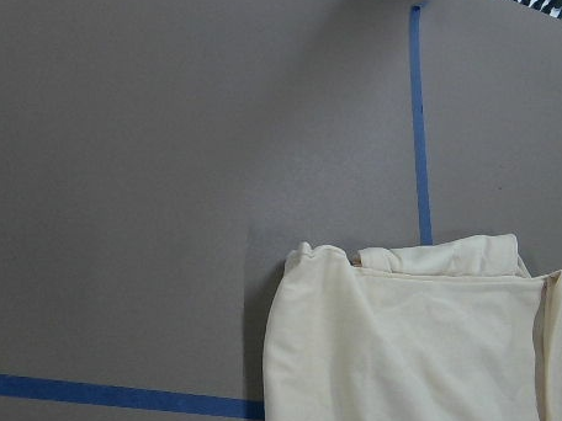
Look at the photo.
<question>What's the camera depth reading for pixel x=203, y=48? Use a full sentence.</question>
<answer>From the lens, pixel x=203, y=48 is about 40.2 cm away.</answer>
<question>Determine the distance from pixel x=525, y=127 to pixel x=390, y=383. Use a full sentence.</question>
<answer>The distance from pixel x=525, y=127 to pixel x=390, y=383 is 27.4 cm.</answer>
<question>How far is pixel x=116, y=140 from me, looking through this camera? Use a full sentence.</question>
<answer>In this image, the depth of pixel x=116, y=140 is roughly 34.9 cm.</answer>
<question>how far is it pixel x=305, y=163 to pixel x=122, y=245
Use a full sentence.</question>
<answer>The distance of pixel x=305, y=163 from pixel x=122, y=245 is about 13.9 cm.</answer>
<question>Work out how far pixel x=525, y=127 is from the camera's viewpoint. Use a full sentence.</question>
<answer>Pixel x=525, y=127 has a depth from the camera of 50.1 cm.</answer>
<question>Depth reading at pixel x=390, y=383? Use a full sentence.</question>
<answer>The distance from the camera to pixel x=390, y=383 is 35.1 cm.</answer>
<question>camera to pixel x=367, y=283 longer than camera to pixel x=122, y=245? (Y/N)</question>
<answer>Y</answer>
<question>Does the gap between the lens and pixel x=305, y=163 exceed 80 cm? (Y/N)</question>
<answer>N</answer>
